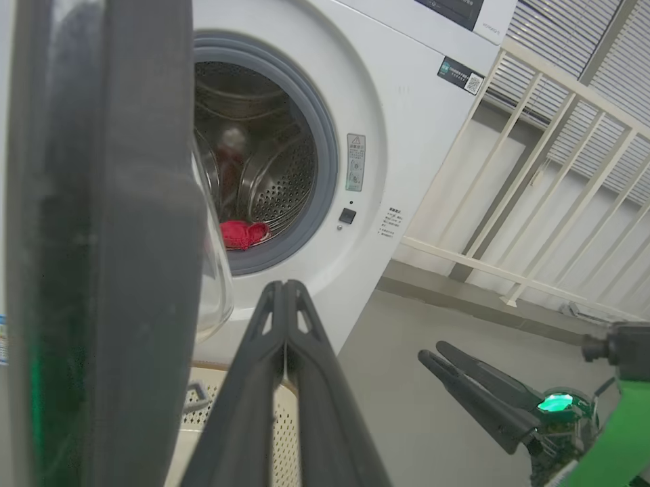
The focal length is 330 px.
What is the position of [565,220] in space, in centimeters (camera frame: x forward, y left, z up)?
(168.9, -113.7, 10.7)

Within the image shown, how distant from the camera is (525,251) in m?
1.773

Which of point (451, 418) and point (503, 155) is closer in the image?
point (451, 418)

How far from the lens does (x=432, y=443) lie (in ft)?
2.733

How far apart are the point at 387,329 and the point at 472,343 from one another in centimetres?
42.2

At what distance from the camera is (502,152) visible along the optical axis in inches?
62.95

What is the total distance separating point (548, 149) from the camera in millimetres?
1532

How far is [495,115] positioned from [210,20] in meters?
1.487

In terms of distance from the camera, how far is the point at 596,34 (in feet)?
4.255

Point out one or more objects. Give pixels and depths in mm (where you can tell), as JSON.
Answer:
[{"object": "door", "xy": [108, 236]}, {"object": "white railing", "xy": [562, 168], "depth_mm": 1569}]

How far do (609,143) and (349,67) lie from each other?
161.5 centimetres

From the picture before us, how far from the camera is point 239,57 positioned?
41.3cm

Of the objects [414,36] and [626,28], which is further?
[626,28]

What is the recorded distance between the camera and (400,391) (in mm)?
964

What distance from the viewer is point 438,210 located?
170.0cm

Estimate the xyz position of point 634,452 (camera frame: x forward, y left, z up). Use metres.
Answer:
(0.185, -0.170, -0.115)

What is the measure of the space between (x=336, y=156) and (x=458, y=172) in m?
1.306

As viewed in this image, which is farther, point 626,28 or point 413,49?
point 626,28
